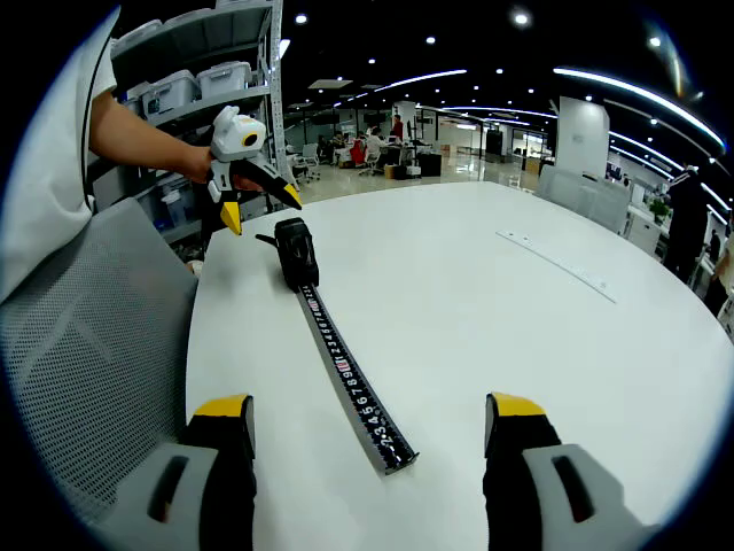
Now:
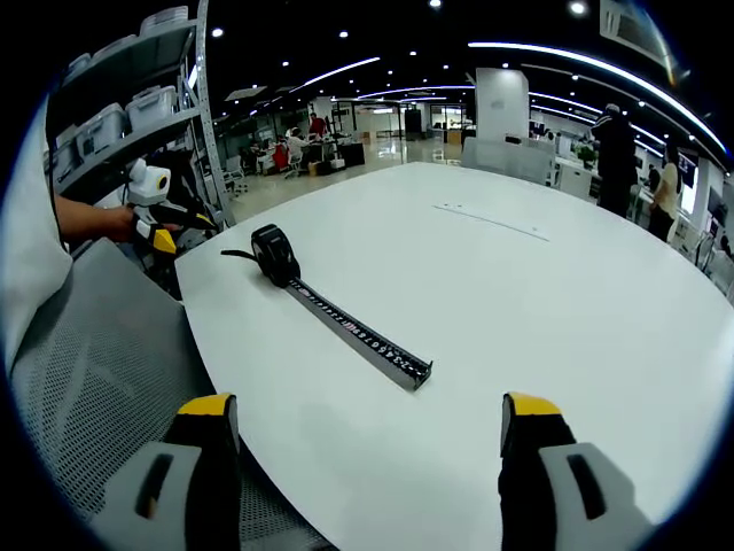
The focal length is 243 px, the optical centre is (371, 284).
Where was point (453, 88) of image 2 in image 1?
[536, 115]
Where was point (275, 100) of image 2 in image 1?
[360, 96]
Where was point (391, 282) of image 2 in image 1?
[417, 319]
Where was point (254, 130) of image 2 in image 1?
[336, 122]
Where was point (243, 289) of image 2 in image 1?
[257, 283]
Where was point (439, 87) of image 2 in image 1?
[523, 112]
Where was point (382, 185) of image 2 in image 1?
[447, 199]
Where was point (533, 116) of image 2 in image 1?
[611, 158]
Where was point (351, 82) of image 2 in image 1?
[437, 91]
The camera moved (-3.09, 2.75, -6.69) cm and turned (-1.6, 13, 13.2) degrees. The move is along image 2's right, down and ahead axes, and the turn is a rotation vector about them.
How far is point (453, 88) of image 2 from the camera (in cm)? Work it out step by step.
Same point in image 1: (536, 115)
Lens distortion: too large to triangulate
Depth ~ 457.1 cm
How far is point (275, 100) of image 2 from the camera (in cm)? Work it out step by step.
Same point in image 1: (360, 96)
Lens distortion: too large to triangulate
Depth ~ 455.4 cm
